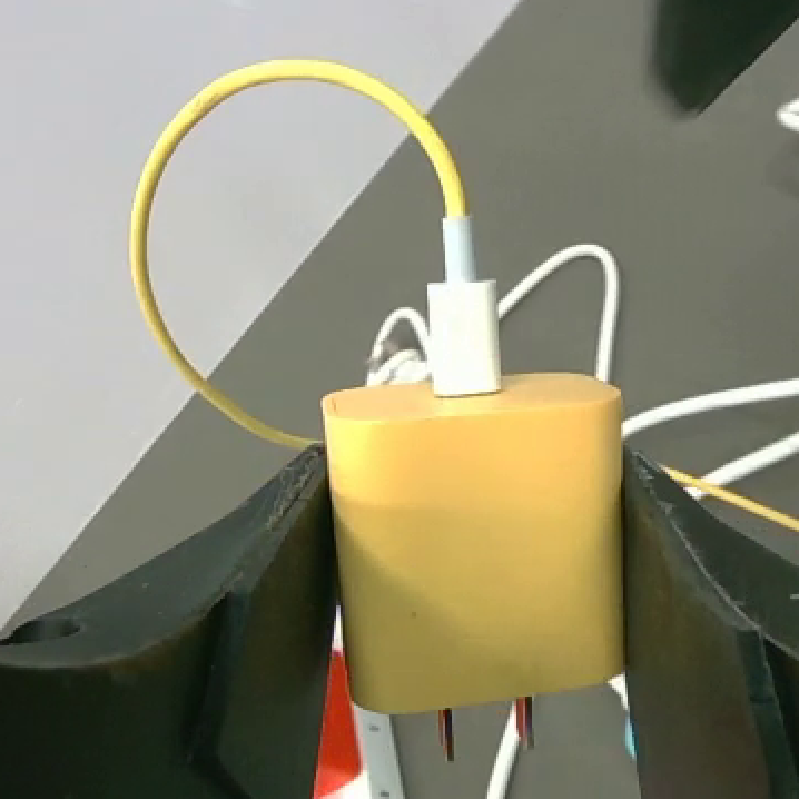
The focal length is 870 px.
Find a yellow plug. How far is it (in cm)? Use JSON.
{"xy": [472, 504], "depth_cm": 11.6}
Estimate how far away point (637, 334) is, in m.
0.442
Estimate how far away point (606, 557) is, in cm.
12.1
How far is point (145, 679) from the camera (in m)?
0.062
